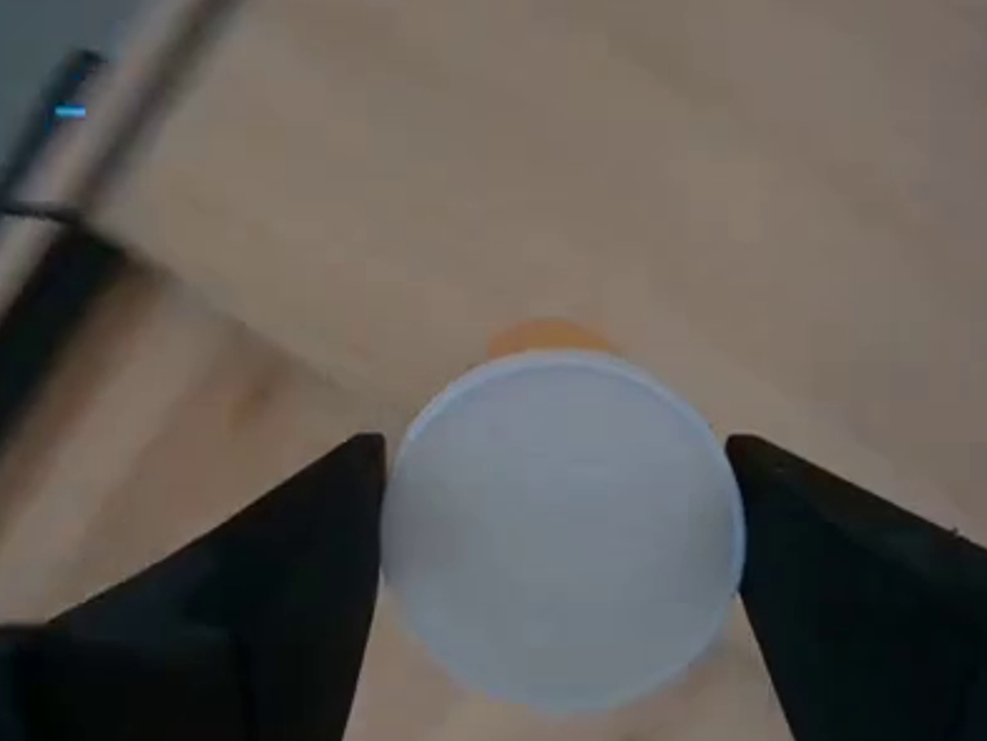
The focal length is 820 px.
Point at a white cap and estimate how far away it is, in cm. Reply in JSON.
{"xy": [563, 511], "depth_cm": 9.4}
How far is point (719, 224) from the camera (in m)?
0.239
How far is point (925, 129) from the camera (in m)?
0.241
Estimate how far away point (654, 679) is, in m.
0.096
